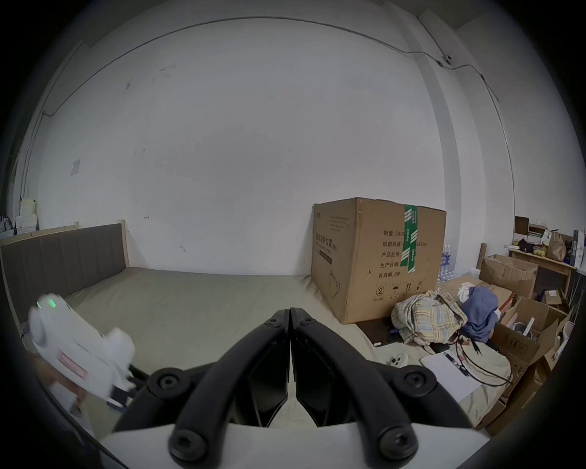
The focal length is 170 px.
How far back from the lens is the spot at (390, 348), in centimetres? 44.5 cm
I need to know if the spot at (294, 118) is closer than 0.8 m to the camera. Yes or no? no
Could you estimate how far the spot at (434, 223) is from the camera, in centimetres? 61.9 cm
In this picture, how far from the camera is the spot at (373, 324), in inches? 23.5 in
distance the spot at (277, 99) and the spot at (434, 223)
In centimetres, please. 128.2 cm
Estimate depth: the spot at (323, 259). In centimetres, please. 93.3 cm
